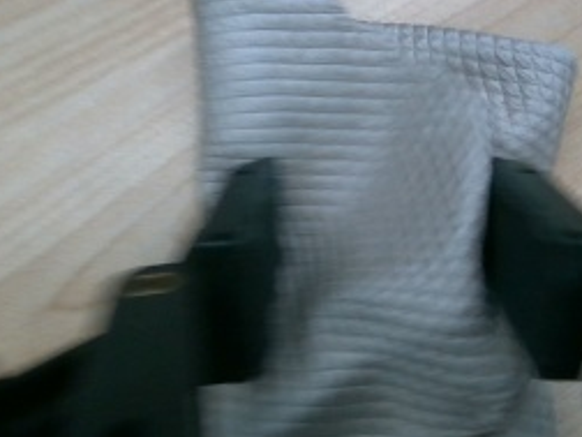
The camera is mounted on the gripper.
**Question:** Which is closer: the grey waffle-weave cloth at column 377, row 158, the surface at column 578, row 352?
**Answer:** The surface at column 578, row 352 is nearer.

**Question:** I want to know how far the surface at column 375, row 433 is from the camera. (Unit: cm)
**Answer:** 10 centimetres or so.

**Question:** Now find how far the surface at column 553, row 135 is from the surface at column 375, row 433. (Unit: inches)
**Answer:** They're about 3 inches apart.

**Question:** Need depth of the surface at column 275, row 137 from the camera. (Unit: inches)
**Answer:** Maybe 4 inches.

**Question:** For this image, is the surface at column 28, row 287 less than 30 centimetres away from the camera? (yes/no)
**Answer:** Yes.

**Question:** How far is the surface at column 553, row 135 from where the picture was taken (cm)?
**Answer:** Approximately 10 centimetres.

